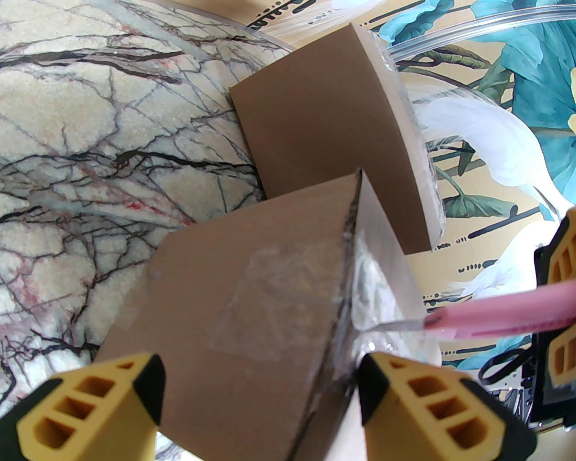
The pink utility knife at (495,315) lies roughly 8 cm from the fingertips.
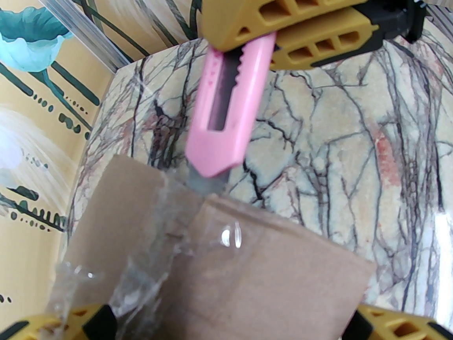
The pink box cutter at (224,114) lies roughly 8 cm from the fingertips.
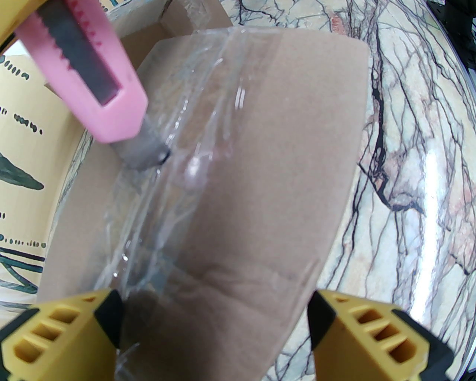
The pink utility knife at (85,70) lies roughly 9 cm from the fingertips.
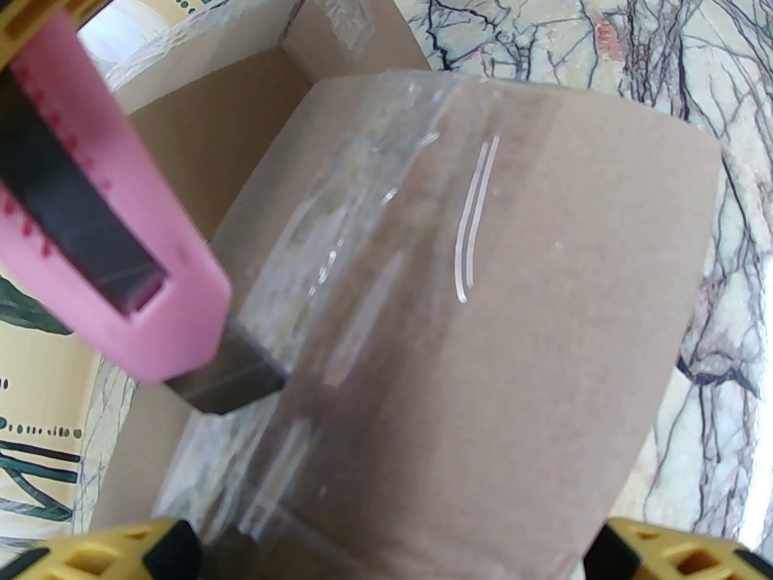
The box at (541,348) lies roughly 5 cm from the fingertips.
